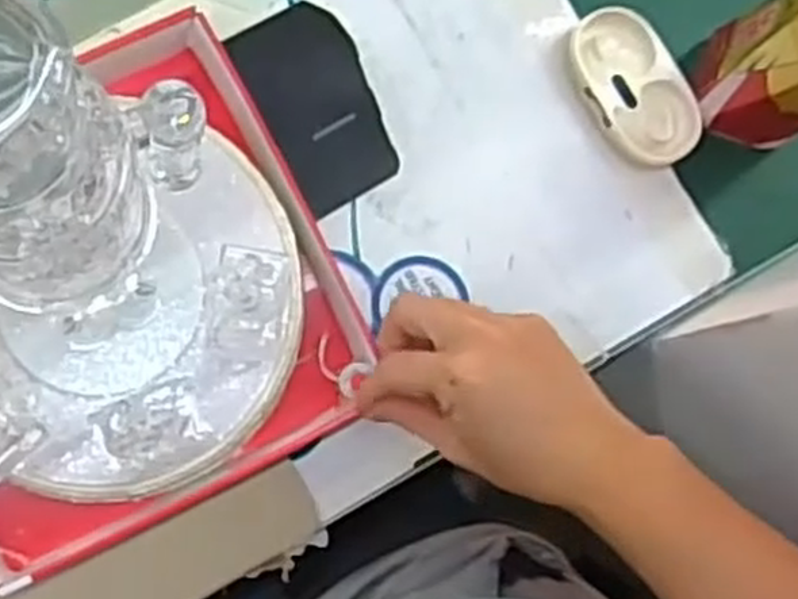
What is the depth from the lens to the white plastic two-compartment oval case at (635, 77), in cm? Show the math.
Edge pixels: (590, 12), (676, 163)
Actual size across the view ≈ 10.1 cm
Apparent size = sqrt((676 - 590)^2 + (163 - 12)^2) = 174 px
Focal length ≈ 1040 px
Distance = focal length * actual size / apparent size = 1040 * 10.1 / 174 = 60.4 cm
